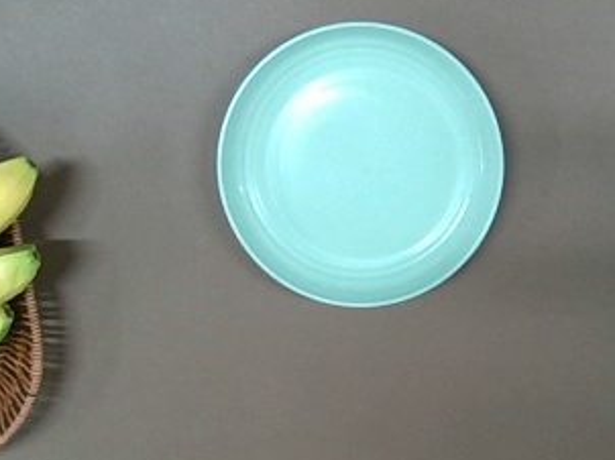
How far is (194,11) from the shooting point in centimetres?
55.9

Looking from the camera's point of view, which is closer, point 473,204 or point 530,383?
point 473,204

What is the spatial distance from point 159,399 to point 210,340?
6.3 cm

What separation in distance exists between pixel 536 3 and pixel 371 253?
0.211m

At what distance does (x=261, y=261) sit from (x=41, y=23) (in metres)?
0.229

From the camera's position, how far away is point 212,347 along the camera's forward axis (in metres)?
0.607

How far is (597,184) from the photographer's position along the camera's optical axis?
0.558m

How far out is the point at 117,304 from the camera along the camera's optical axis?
60.7 cm

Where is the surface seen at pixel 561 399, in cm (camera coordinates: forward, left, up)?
(59.2, -19.4, -13.0)

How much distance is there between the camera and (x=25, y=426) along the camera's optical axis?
2.077ft

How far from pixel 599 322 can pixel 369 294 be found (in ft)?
0.576

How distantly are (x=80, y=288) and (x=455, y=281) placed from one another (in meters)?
0.281

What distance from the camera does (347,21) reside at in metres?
0.551

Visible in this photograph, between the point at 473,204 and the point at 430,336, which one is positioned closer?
the point at 473,204

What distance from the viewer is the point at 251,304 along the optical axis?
598 mm

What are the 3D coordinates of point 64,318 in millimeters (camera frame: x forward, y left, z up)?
(613, 183, -67)

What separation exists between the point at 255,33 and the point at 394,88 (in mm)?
105

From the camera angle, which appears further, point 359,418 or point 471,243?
point 359,418

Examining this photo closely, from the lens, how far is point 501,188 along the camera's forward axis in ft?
1.764

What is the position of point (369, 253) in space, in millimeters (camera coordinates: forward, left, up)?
(575, -46, -17)

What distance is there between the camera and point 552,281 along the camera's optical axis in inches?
22.63
